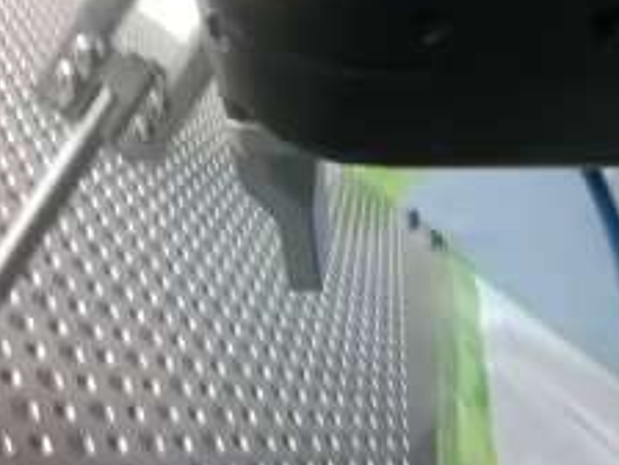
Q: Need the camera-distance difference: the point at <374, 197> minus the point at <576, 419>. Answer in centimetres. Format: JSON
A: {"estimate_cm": 15.6}
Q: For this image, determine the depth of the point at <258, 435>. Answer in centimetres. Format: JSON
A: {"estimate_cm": 34.2}
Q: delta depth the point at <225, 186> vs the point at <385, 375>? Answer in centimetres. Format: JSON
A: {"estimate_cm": 9.7}
